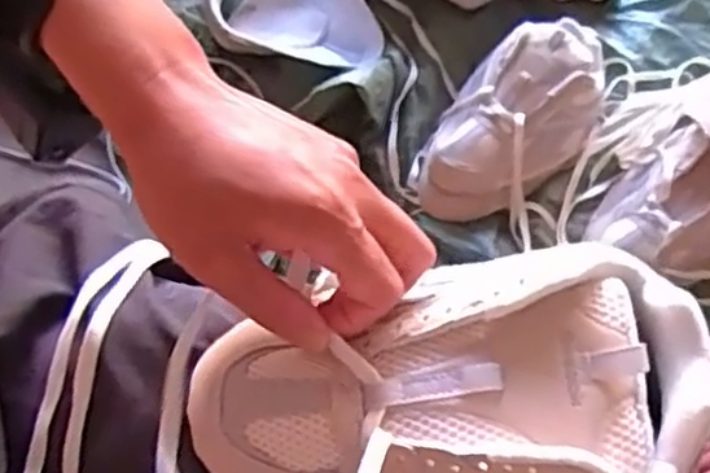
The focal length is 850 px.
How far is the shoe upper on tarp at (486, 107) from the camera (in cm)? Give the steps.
Edge pixels: (589, 28), (445, 220)
Real size ≈ 26.3 cm
Apparent size = sqrt((589 - 445)^2 + (220 - 28)^2) = 240 px
Depth = focal length * real size / apparent size = 850 * 26.3 / 240 = 93.1 cm
